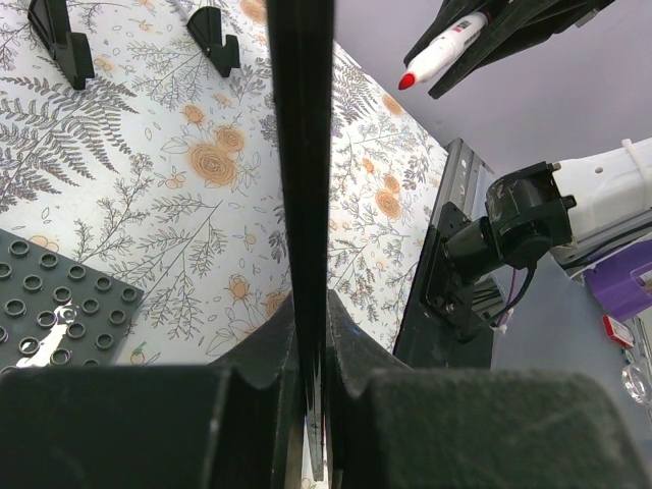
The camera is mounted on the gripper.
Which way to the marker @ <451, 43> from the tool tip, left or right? right
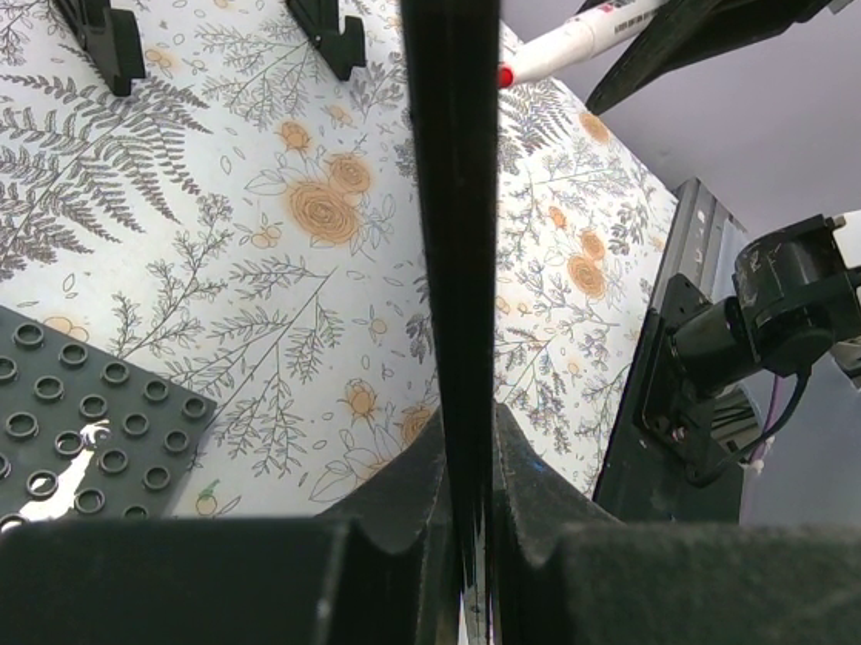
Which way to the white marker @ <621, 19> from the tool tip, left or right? right
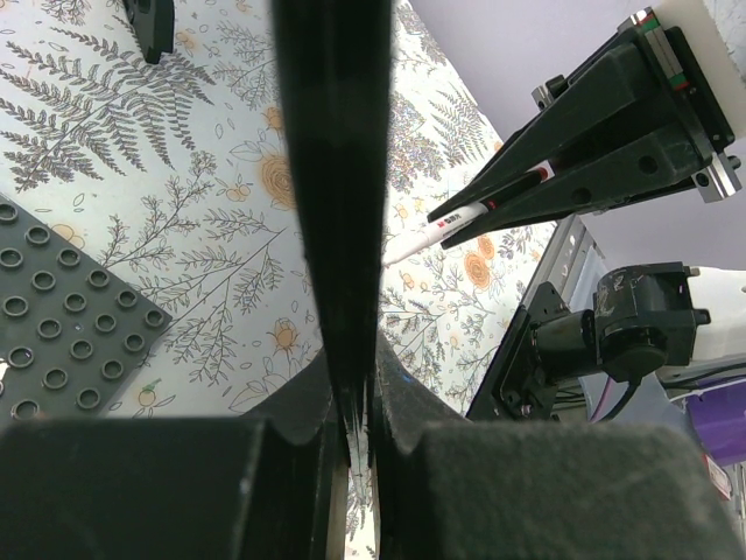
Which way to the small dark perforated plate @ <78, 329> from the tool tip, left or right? left
